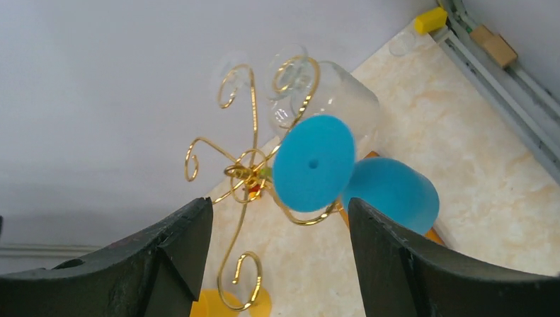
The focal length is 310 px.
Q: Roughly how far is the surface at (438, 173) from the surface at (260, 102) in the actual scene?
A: 391 millimetres
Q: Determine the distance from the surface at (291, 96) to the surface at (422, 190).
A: 149 millimetres
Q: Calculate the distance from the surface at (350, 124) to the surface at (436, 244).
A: 238 millimetres
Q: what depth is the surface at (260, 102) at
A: 688 millimetres
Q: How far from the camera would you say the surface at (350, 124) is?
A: 316 millimetres
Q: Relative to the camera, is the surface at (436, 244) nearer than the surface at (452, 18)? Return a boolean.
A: true
